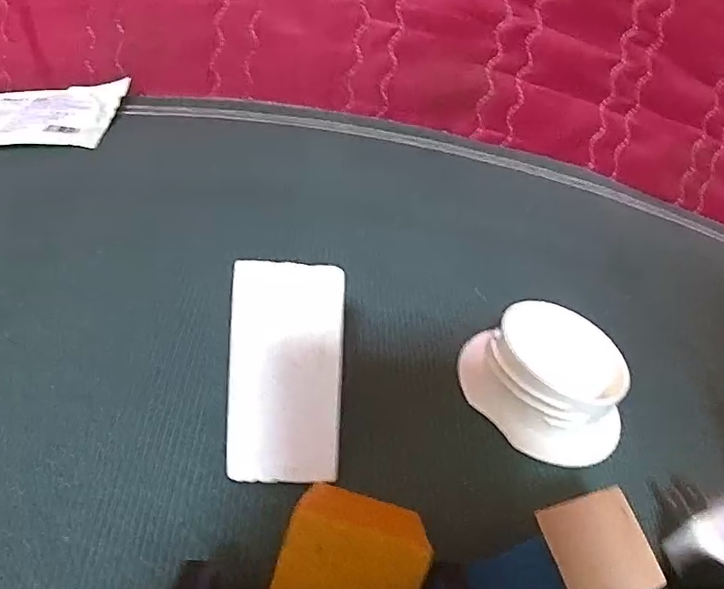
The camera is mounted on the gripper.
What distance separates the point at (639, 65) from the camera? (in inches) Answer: About 15.5 in.
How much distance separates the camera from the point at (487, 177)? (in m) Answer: About 0.364 m.
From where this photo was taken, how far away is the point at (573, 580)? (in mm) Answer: About 113 mm.
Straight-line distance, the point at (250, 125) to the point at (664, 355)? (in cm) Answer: About 28.2 cm.
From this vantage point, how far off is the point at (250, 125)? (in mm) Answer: About 358 mm.
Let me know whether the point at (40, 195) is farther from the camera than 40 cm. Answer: No.
